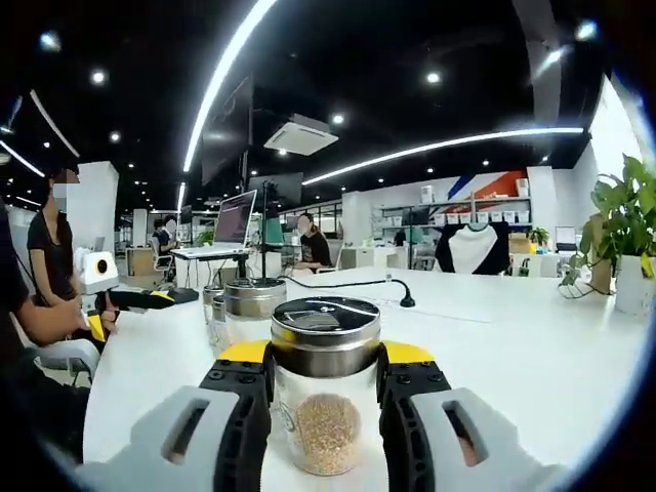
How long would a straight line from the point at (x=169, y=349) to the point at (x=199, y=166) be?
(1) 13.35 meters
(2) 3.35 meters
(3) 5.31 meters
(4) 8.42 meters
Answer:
(3)
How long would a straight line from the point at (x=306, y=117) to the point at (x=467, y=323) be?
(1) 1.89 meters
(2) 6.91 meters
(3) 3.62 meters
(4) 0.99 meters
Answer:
(3)
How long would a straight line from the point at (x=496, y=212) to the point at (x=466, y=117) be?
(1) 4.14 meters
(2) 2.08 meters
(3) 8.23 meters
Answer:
(2)
